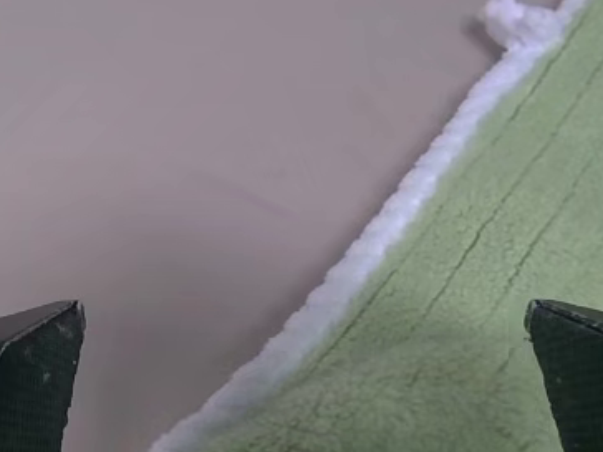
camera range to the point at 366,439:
11.8 cm.
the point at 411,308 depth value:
15.5 cm.
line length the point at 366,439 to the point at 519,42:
15.1 cm.
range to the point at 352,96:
21.5 cm.
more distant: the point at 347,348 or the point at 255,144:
The point at 255,144.
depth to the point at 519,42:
21.8 cm.
